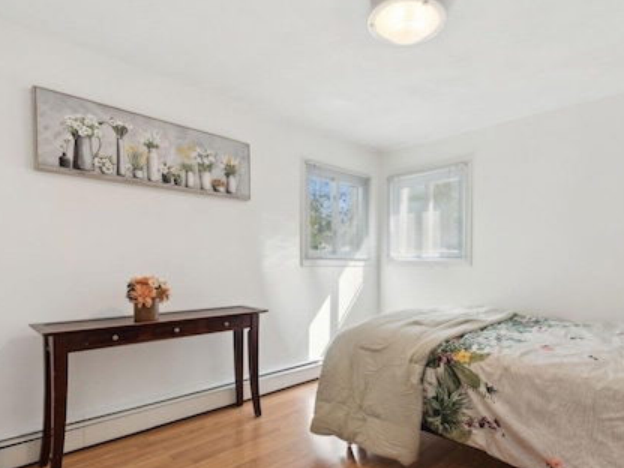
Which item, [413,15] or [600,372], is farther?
[413,15]

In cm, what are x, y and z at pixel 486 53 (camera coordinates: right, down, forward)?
(105, -106, 220)

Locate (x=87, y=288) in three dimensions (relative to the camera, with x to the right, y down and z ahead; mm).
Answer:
(-1336, 350, 2404)

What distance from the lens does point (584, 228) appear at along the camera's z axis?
2.68 metres

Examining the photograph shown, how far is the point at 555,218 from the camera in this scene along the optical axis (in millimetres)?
2844

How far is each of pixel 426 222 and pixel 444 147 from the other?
2.48 ft

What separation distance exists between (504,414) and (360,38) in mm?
2080

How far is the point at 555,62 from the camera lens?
2.24 meters

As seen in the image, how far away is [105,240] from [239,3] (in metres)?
1.58

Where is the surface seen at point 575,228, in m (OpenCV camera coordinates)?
(2.08, -0.04, 2.73)

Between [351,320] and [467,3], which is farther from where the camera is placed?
[351,320]

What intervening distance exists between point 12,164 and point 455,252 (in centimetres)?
330

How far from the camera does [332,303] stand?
3.70m

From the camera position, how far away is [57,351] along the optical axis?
75.9 inches

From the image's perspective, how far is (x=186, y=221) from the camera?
2835 mm

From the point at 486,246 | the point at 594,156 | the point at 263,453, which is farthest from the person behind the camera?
the point at 486,246

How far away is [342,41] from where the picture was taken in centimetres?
219

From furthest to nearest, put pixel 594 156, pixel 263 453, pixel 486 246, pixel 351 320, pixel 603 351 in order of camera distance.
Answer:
pixel 351 320, pixel 486 246, pixel 594 156, pixel 263 453, pixel 603 351

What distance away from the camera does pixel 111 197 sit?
2.54m

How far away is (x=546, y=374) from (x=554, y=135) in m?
2.23

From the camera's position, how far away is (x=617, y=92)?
8.44 feet

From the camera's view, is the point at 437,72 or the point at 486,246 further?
the point at 486,246

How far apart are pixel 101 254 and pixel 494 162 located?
124 inches
